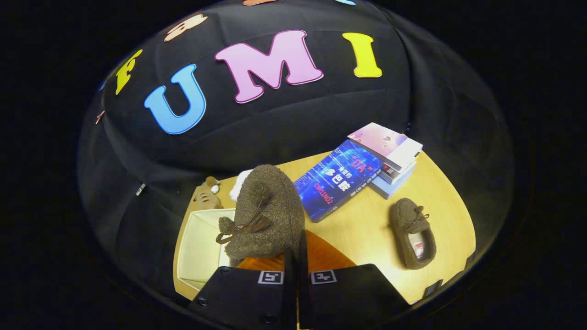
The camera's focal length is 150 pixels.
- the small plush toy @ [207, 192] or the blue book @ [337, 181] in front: The blue book.
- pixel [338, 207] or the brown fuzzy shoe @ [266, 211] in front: The brown fuzzy shoe @ [266, 211].
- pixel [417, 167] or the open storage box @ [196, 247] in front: The open storage box @ [196, 247].
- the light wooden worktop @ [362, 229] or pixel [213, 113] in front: The light wooden worktop @ [362, 229].
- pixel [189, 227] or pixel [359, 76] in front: Pixel [189, 227].
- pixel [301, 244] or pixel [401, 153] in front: Pixel [301, 244].
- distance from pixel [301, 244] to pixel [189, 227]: 42.7 cm.
